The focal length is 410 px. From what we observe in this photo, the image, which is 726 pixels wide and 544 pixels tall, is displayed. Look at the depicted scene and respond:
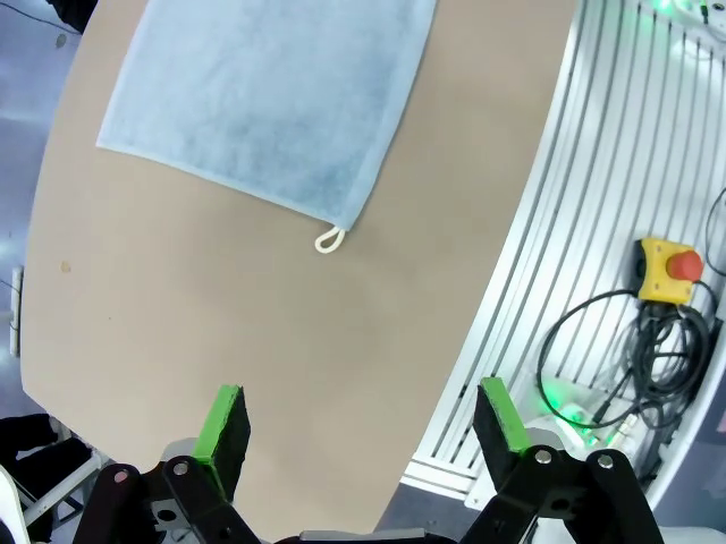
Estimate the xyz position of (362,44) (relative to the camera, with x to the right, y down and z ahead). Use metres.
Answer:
(0.000, -0.232, 0.363)

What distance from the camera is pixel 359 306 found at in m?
0.40

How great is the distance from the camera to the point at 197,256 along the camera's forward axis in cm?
42.0

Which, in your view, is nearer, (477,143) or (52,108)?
(477,143)

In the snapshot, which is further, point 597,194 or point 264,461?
point 597,194

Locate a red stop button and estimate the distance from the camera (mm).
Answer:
[669, 270], 412 mm

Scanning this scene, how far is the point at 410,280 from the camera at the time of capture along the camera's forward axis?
393mm

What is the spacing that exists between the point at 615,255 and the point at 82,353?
737 mm

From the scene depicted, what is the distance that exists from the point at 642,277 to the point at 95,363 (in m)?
0.73

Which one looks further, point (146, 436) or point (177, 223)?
point (146, 436)

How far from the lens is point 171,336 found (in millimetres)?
439

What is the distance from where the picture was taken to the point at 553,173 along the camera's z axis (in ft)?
1.59

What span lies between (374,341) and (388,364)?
0.03m

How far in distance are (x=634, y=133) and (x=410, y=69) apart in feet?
1.12

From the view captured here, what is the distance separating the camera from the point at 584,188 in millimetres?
480

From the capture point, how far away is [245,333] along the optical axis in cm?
42.5

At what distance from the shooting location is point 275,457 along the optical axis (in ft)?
1.45

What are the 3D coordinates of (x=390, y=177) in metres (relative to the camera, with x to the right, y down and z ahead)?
(0.027, -0.097, 0.381)
